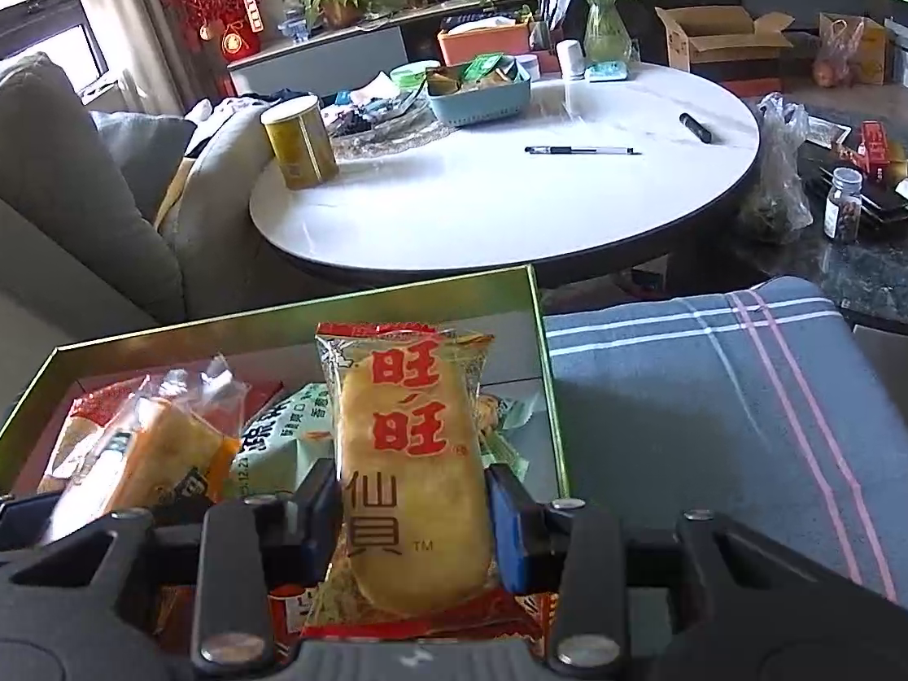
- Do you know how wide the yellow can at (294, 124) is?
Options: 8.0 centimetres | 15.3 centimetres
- 8.0 centimetres
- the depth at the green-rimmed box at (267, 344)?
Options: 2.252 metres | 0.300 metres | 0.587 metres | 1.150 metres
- 0.300 metres
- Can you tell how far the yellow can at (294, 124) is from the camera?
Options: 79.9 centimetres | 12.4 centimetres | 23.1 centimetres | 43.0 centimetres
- 79.9 centimetres
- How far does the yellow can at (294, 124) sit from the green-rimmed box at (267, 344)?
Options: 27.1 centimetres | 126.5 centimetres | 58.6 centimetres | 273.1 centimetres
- 58.6 centimetres
